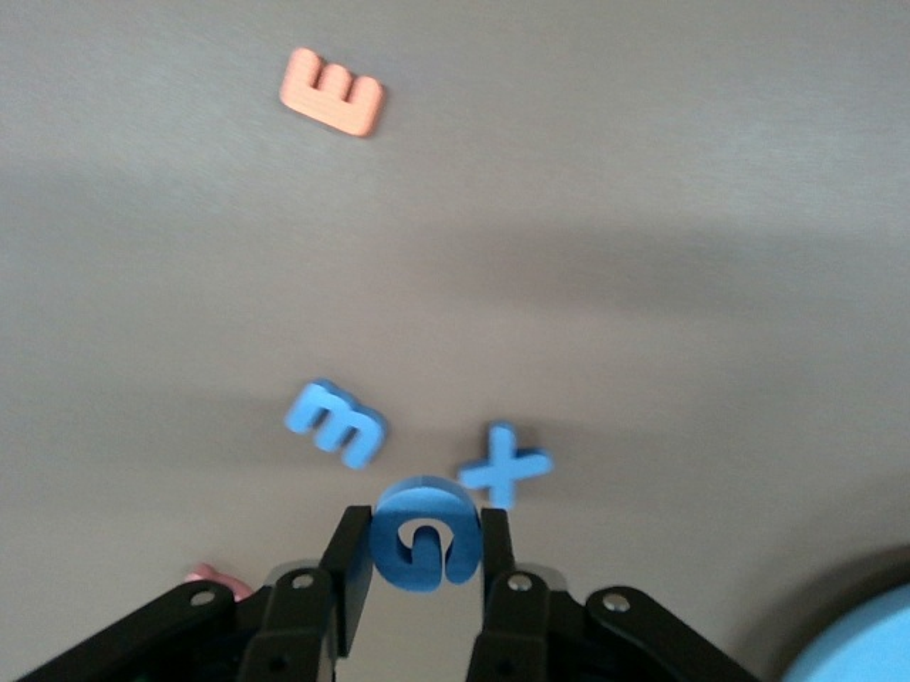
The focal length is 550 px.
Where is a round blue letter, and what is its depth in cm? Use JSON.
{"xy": [421, 547], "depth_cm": 15.0}
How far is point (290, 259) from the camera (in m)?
0.215
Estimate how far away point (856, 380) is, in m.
0.229
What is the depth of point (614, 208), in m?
0.209
